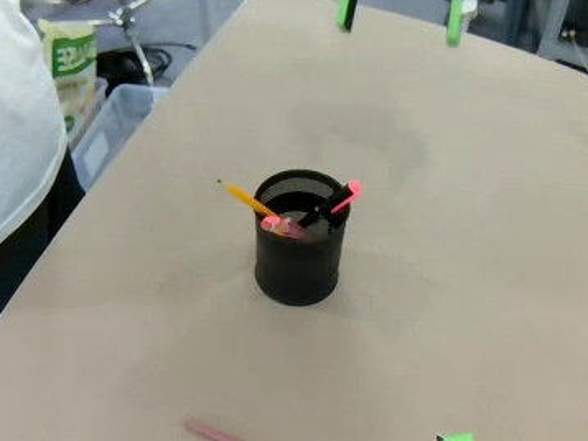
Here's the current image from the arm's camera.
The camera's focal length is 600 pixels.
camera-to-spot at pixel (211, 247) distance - 60 centimetres
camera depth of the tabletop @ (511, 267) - 60 centimetres
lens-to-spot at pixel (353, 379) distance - 51 centimetres
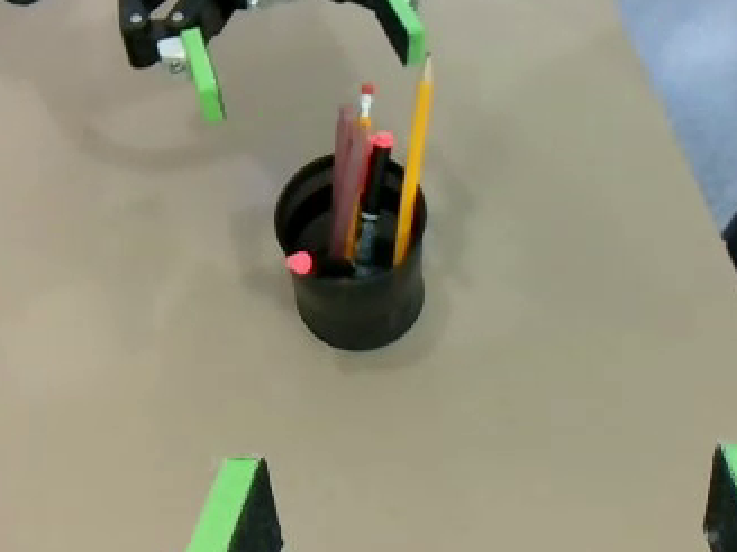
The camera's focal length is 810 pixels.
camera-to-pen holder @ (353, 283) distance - 43 centimetres
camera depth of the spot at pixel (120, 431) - 50 centimetres
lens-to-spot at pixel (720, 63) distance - 180 centimetres
